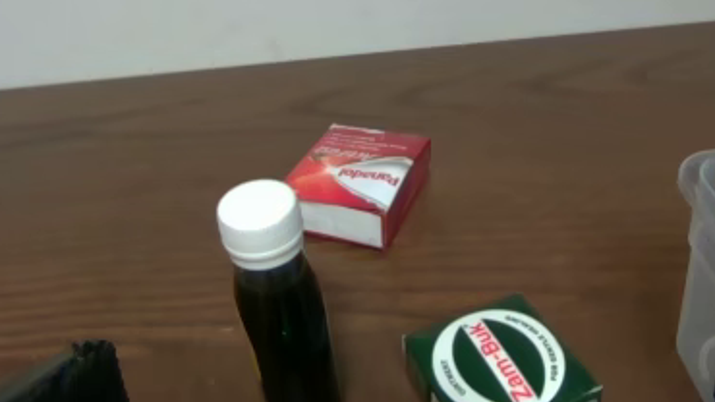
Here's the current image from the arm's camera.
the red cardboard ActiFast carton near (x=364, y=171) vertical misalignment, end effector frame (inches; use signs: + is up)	-4.2
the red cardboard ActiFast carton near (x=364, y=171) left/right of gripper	left
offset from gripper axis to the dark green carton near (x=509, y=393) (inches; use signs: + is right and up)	1.6, -5.0
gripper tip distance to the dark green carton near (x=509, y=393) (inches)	6.8
